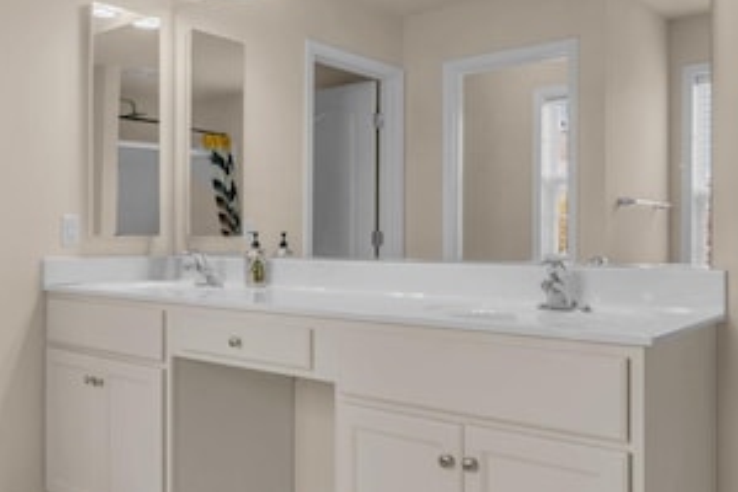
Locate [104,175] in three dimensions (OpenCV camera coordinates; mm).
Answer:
(-981, -258, 2860)

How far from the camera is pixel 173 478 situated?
7.41 ft

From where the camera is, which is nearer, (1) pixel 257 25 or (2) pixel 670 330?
(2) pixel 670 330

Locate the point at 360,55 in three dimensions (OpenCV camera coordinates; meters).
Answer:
(-0.03, -0.60, 2.44)

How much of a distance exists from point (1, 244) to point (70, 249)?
26 centimetres

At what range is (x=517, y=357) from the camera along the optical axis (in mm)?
1513

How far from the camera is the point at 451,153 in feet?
7.40

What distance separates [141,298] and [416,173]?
928mm

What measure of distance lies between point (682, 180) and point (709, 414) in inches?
21.7

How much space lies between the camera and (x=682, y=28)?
5.97ft

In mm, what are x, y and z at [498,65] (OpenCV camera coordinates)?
(364, -506, 2145)

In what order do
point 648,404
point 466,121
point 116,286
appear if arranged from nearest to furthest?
point 648,404, point 466,121, point 116,286

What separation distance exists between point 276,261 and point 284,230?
0.12m

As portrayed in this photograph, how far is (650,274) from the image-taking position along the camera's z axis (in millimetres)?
1869

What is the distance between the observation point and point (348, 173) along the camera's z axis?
2.49 meters

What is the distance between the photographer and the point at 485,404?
1.56 meters

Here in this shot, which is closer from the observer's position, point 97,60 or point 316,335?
point 316,335

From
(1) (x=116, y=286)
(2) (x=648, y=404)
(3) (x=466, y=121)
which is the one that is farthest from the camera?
(1) (x=116, y=286)

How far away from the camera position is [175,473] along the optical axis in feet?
7.42

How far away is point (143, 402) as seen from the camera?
7.65ft

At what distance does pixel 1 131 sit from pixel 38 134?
132 millimetres

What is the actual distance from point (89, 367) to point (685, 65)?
201 centimetres

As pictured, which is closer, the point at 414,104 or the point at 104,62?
the point at 414,104
